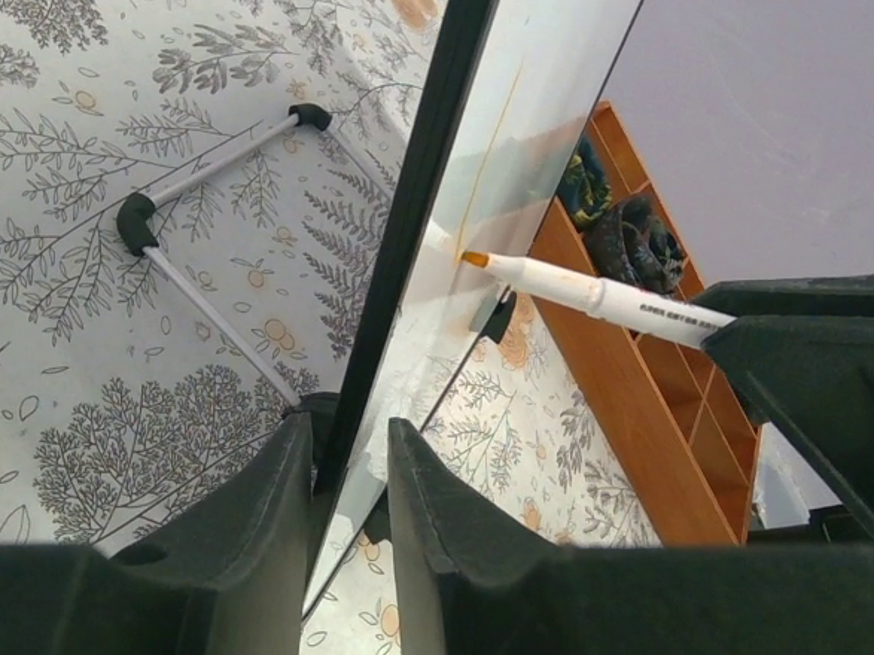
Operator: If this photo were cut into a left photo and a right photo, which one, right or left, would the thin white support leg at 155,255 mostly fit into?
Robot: Left
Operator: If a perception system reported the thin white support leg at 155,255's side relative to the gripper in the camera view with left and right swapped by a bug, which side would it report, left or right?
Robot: Right
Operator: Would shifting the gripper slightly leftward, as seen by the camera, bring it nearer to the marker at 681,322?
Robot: No
